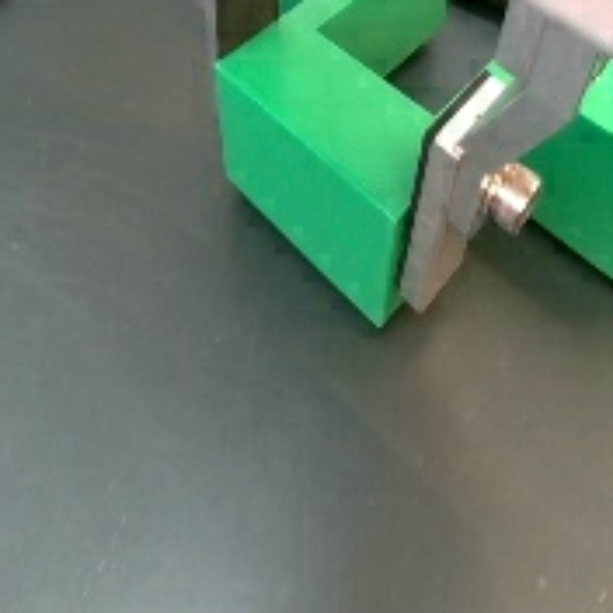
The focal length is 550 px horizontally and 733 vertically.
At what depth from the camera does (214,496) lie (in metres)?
0.121

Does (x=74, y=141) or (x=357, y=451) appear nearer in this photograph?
(x=357, y=451)

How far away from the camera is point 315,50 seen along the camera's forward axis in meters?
0.158

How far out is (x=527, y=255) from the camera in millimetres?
157

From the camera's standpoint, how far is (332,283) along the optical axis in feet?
0.495

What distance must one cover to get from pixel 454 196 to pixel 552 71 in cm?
2.9

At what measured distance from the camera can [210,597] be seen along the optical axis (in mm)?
111

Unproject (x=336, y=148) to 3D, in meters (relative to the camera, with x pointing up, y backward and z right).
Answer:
(0.030, -0.138, 0.008)

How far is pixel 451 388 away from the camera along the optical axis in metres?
0.135

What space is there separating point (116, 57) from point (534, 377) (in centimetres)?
16.8

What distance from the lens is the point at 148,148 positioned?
0.586 ft

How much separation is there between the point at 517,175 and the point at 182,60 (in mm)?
135

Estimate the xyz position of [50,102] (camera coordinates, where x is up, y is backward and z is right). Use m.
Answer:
(0.055, -0.190, -0.091)

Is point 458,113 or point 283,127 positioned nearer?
point 458,113

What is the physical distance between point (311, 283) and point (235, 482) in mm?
47

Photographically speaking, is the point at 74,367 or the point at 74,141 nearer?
the point at 74,367

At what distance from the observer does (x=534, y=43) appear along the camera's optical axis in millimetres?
95

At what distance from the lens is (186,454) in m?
0.126

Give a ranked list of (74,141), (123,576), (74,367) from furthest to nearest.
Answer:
(74,141), (74,367), (123,576)

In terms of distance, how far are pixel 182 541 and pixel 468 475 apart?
6.4 centimetres

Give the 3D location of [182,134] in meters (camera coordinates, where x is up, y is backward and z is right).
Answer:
(0.044, -0.182, -0.042)

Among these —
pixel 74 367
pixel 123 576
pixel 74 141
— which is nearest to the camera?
pixel 123 576

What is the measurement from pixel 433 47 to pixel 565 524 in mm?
142
